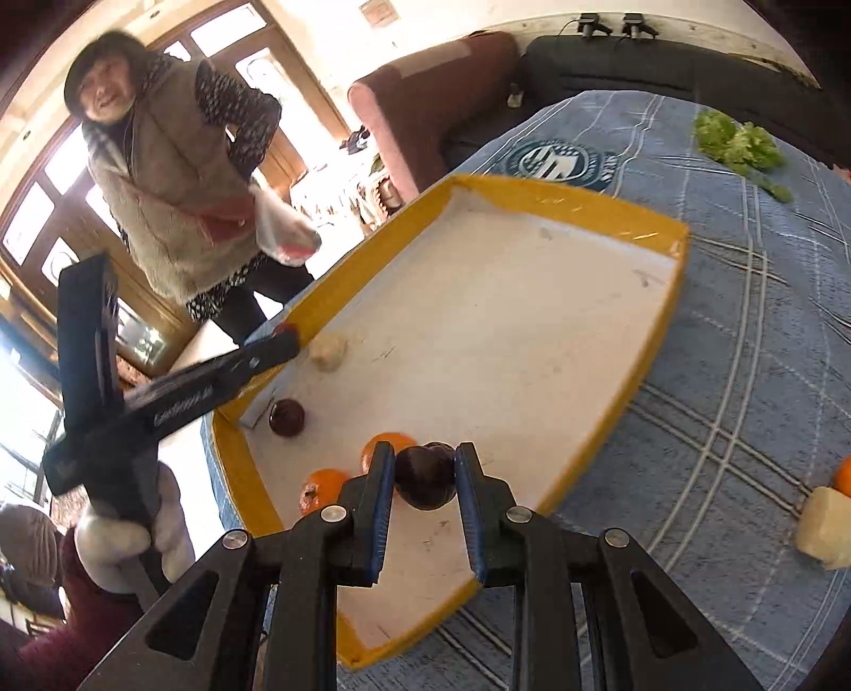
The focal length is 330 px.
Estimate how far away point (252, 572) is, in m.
0.056
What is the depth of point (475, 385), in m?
0.196
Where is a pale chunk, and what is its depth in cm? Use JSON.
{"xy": [328, 351], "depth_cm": 24.4}
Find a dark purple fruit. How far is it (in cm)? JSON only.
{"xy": [426, 476], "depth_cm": 11.3}
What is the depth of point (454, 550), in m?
0.147
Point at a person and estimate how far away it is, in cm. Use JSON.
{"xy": [176, 197], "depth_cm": 49.3}
